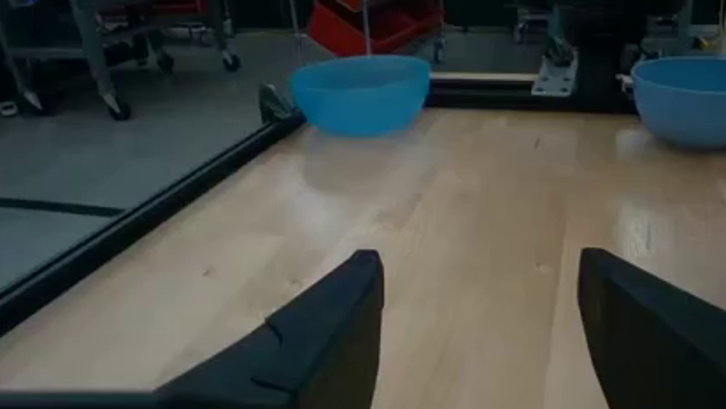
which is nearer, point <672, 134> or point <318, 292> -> Point <318, 292>
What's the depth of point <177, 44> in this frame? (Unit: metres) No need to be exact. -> About 4.87 m
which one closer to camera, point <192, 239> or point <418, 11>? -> Point <192, 239>
